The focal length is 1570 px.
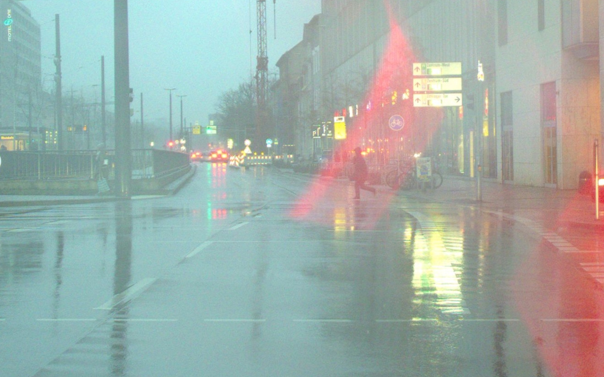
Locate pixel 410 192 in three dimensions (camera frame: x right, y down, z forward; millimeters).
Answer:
(3949, 131, 56816)

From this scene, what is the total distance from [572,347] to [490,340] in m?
2.92

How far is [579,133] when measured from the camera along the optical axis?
2004 inches

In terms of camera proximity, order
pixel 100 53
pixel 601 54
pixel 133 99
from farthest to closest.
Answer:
pixel 601 54 → pixel 133 99 → pixel 100 53

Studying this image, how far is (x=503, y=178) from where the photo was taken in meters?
56.7

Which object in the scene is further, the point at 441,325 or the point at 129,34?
the point at 441,325

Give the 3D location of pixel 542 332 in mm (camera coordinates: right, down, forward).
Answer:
(8662, 5146, 56319)

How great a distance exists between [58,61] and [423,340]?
860 inches

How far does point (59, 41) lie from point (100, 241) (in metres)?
5.13

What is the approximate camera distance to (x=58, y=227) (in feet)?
130

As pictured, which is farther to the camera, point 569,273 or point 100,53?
point 569,273

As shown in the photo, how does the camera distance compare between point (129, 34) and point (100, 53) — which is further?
point (129, 34)

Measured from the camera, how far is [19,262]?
39.5 metres

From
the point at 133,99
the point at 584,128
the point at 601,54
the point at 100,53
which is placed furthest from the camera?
the point at 601,54

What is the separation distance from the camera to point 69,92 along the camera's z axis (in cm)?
3967

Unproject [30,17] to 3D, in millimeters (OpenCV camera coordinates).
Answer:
(-6826, -4281, 39379)

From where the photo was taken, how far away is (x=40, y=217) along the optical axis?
1555 inches

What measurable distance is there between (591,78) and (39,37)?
64.7 ft

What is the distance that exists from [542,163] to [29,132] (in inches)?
905

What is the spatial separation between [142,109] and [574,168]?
14.8m

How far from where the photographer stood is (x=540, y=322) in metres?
56.2

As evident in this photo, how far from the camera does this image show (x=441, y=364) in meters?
56.6

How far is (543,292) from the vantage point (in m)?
56.2
